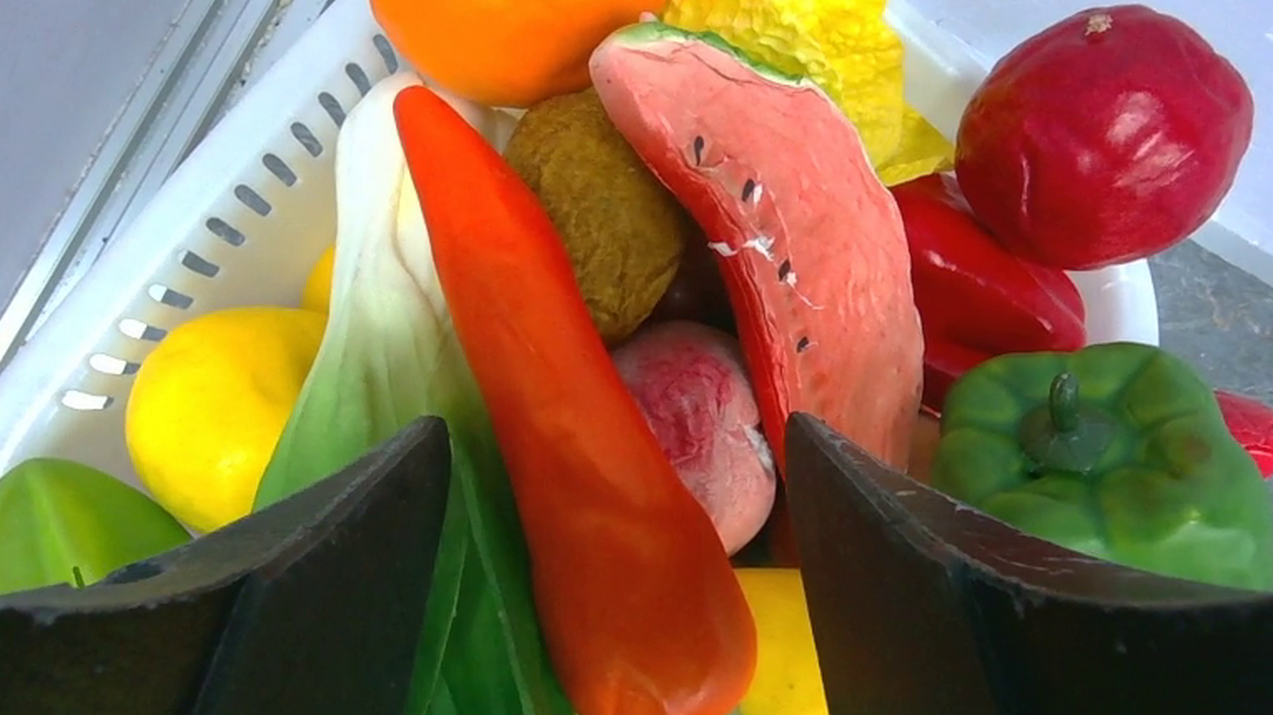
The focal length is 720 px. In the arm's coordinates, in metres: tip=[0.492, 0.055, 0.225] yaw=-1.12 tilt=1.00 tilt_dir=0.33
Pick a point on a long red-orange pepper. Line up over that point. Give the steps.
Long red-orange pepper: at (564, 424)
Where the gripper would land: (614, 432)
Error right in the picture ≈ -0.010 m
Error up in the picture ≈ 0.002 m
Picture right, in the arm's axes = (cos(yaw), sin(yaw)) = (cos(-1.12), sin(-1.12)) = (0.436, -0.900)
Picture up, in the arm's axes = (-sin(yaw), cos(yaw)) = (0.900, 0.436)
Move = error right × picture right + error up × picture up = -0.010 × (0.436, -0.900) + 0.002 × (0.900, 0.436) = (-0.003, 0.010) m
New position = tip + move = (0.492, 0.055) + (-0.003, 0.010) = (0.489, 0.065) m
Length of the move = √((-0.003)² + 0.010²) = 0.010 m
Lined up to begin with (within 0.02 m)? 0.010 < 0.02, so yes
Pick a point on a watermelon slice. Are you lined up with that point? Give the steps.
Watermelon slice: at (789, 258)
Where the gripper would land: (614, 432)
Error right in the picture ≈ 0.045 m
Error up in the picture ≈ 0.040 m
Picture right, in the arm's axes = (cos(yaw), sin(yaw)) = (cos(-1.12), sin(-1.12)) = (0.436, -0.900)
Picture up, in the arm's axes = (-sin(yaw), cos(yaw)) = (0.900, 0.436)
Move = error right × picture right + error up × picture up = 0.045 × (0.436, -0.900) + 0.040 × (0.900, 0.436) = (0.056, -0.023) m
New position = tip + move = (0.492, 0.055) + (0.056, -0.023) = (0.548, 0.032) m
Length of the move = √(0.056² + (-0.023)²) = 0.061 m
Lined up (within 0.02 m)? 0.061 ≥ 0.02, so no
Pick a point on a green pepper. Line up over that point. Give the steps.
Green pepper: at (1114, 458)
Where the gripper would land: (614, 432)
Error right in the picture ≈ 0.113 m
Error up in the picture ≈ -0.007 m
Picture right, in the arm's axes = (cos(yaw), sin(yaw)) = (cos(-1.12), sin(-1.12)) = (0.436, -0.900)
Picture up, in the arm's axes = (-sin(yaw), cos(yaw)) = (0.900, 0.436)
Move = error right × picture right + error up × picture up = 0.113 × (0.436, -0.900) + (-0.007) × (0.900, 0.436) = (0.043, -0.105) m
New position = tip + move = (0.492, 0.055) + (0.043, -0.105) = (0.535, -0.050) m
Length of the move = √(0.043² + (-0.105)²) = 0.113 m
Lined up to begin with (within 0.02 m)? 0.113 ≥ 0.02, so no
